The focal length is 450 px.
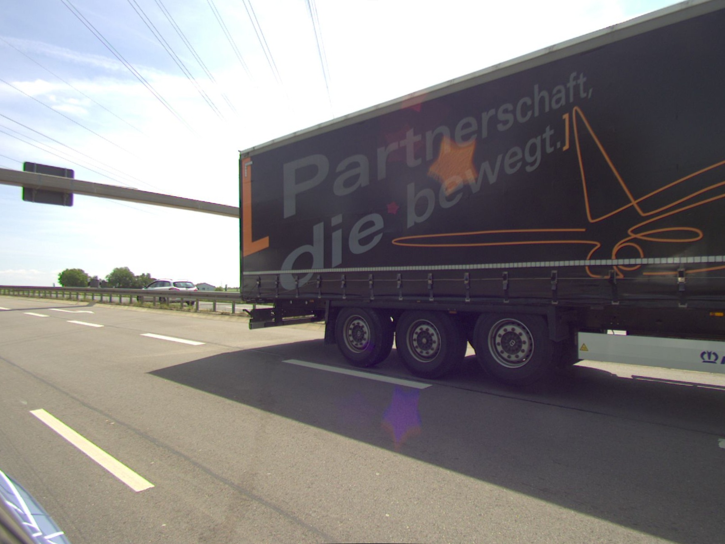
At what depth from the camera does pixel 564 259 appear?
16.2ft

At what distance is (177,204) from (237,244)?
72.1ft

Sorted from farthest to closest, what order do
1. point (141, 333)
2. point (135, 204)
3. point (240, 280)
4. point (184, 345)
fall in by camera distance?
point (135, 204), point (141, 333), point (184, 345), point (240, 280)

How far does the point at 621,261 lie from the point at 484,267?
153 centimetres

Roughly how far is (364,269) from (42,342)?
860 cm

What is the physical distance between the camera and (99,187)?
2550 cm

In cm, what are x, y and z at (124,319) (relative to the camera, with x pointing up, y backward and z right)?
(-169, -1691, -875)

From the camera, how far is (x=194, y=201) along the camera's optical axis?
29.5 m

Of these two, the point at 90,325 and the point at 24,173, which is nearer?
the point at 90,325

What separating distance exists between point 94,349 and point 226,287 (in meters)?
24.5

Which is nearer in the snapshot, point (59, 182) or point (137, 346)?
point (137, 346)

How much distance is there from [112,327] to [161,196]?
16109mm

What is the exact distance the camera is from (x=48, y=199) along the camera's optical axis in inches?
985

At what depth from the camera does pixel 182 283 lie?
81.3 ft

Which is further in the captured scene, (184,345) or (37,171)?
(37,171)

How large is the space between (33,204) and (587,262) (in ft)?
92.3

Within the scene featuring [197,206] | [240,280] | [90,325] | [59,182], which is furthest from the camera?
[197,206]

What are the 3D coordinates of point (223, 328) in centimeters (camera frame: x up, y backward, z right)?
(-159, -1319, -400)

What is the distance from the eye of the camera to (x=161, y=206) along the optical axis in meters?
28.1

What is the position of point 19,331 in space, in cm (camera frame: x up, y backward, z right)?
(-167, -1347, -998)

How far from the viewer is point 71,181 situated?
24542 millimetres

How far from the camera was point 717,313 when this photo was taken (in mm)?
4110

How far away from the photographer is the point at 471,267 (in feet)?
18.7
